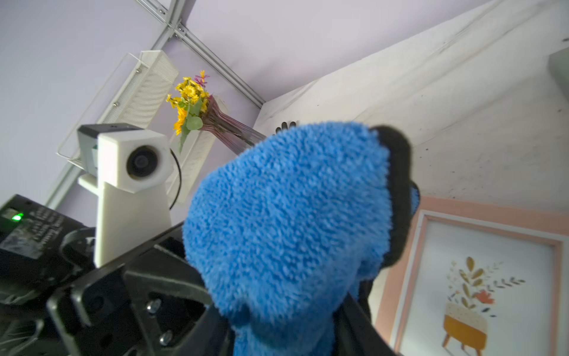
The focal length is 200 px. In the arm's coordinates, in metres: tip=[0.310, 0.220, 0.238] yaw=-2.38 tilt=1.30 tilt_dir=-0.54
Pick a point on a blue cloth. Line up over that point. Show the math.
Blue cloth: at (273, 229)
Where the gripper would land: (428, 333)
Error right in the picture ~ 0.031 m (measured in the arm's xy plane; from this camera angle, the point appears left of the landing spot)
Error up in the picture ~ 0.005 m
Picture right, in the arm's axes = (cos(yaw), sin(yaw)) = (cos(-2.38), sin(-2.38)) = (-0.724, -0.690)
Picture up, in the arm's axes = (-sin(yaw), cos(yaw)) = (0.690, -0.724)
Move = error right * picture right + error up * picture up = 0.031 * (-0.724, -0.690) + 0.005 * (0.690, -0.724) = (-0.019, -0.025) m
New position = tip + move = (0.310, 0.220) + (-0.019, -0.025) = (0.291, 0.195) m
Length of the move = sqrt((-0.019)**2 + (-0.025)**2) = 0.031 m
Lined up before the move (within 0.02 m)? 0.031 >= 0.02, so no
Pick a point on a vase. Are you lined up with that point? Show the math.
Vase: at (465, 325)
Where the gripper would land: (428, 333)
Error right in the picture ~ 0.035 m
Error up in the picture ~ 0.004 m
Picture right, in the arm's axes = (cos(yaw), sin(yaw)) = (cos(-2.38), sin(-2.38)) = (-0.724, -0.690)
Picture up, in the arm's axes = (-sin(yaw), cos(yaw)) = (0.690, -0.724)
Move = error right * picture right + error up * picture up = 0.035 * (-0.724, -0.690) + 0.004 * (0.690, -0.724) = (-0.023, -0.027) m
New position = tip + move = (0.310, 0.220) + (-0.023, -0.027) = (0.287, 0.193) m
Length of the move = sqrt((-0.023)**2 + (-0.027)**2) = 0.035 m
Lined up (within 0.02 m)? 0.035 >= 0.02, so no
